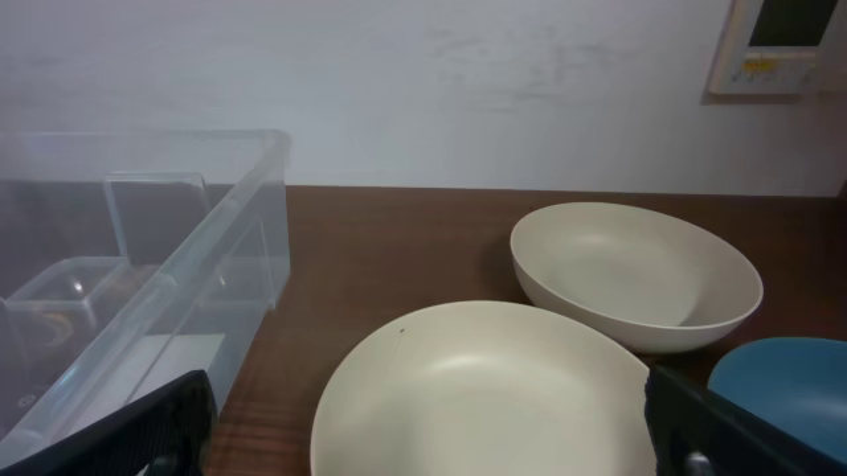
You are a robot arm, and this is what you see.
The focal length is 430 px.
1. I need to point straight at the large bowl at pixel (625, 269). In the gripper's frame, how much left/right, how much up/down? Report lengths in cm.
right 21.0 centimeters and down 14.3 centimeters
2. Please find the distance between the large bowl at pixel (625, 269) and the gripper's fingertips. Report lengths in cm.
approximately 40.7 centimeters
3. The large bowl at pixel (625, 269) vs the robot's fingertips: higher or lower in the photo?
higher
